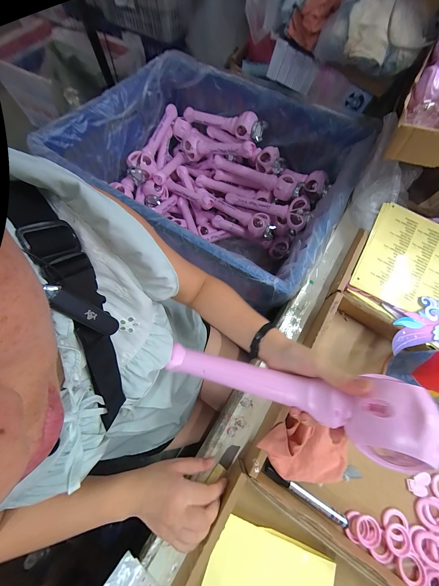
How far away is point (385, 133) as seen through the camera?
0.467m

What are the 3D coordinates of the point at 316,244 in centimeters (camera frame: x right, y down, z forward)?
(20.9, -10.4, 44.5)

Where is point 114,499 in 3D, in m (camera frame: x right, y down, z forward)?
(-0.147, 0.289, 0.289)

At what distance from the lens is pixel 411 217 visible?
44.5cm

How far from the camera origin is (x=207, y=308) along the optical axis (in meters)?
0.358

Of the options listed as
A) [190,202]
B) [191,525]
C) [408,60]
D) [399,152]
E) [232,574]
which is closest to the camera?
[191,525]

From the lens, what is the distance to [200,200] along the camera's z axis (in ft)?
2.641

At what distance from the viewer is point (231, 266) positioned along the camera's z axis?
44.5cm

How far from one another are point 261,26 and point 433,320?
33.14 inches

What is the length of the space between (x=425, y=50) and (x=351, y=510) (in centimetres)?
96.7

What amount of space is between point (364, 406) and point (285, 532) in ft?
0.908

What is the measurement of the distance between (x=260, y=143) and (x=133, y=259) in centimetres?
80.1

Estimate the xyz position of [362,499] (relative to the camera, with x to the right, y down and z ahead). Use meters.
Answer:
(0.230, 0.331, 0.332)

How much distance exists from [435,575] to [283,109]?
3.541ft

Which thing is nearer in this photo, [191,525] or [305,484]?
[191,525]

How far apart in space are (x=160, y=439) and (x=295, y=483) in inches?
10.44

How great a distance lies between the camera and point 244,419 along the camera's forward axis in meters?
0.370

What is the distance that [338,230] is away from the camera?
0.501 m

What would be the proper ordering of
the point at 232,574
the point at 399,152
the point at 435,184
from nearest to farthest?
the point at 232,574, the point at 399,152, the point at 435,184

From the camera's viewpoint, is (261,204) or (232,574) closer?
(232,574)

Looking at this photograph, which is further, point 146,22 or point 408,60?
point 146,22

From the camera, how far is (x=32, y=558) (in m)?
0.596

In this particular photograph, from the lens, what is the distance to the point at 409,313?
1.299 ft
